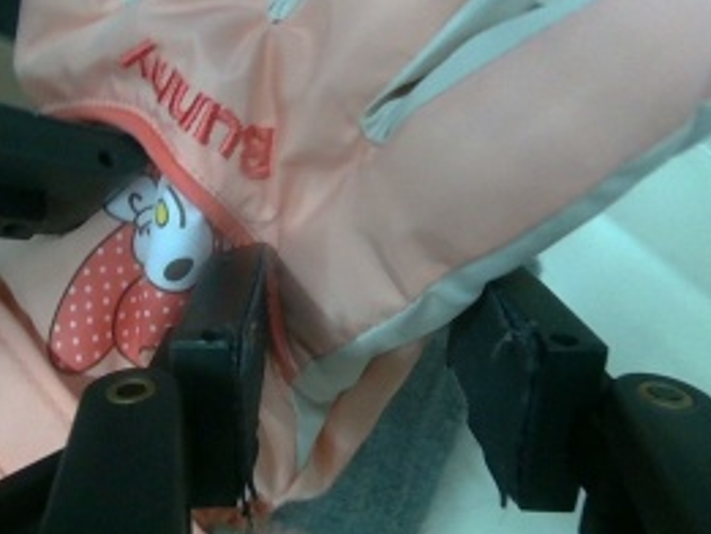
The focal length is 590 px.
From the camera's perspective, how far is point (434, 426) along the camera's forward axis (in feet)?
0.608

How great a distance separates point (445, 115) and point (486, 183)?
1.1 centimetres

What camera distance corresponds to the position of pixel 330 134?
95 millimetres

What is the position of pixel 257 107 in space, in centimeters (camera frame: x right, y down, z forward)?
(-1.7, -2.7, 10.0)

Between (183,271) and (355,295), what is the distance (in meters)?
0.035

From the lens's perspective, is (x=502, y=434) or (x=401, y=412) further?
(x=401, y=412)

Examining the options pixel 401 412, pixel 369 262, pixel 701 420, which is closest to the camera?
pixel 701 420

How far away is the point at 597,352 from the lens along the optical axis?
77 mm

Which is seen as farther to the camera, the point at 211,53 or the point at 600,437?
the point at 211,53

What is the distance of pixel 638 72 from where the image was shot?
2.86 inches

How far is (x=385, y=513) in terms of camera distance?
173 mm

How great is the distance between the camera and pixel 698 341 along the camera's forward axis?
208 millimetres

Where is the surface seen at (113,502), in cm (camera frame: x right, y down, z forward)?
(-2.1, 2.1, 5.0)

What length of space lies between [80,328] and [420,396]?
4.26 inches

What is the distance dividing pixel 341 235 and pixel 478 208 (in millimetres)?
23

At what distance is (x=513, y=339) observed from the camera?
0.082 m

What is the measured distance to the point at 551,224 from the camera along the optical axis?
0.266 ft

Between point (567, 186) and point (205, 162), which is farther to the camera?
point (205, 162)

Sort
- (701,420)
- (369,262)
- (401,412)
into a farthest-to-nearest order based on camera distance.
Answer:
1. (401,412)
2. (369,262)
3. (701,420)

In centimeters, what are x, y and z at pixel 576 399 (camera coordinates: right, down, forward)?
(2.8, 1.7, 7.8)

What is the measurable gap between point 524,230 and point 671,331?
0.509 feet

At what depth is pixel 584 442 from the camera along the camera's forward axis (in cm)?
7.8

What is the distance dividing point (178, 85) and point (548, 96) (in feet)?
0.209
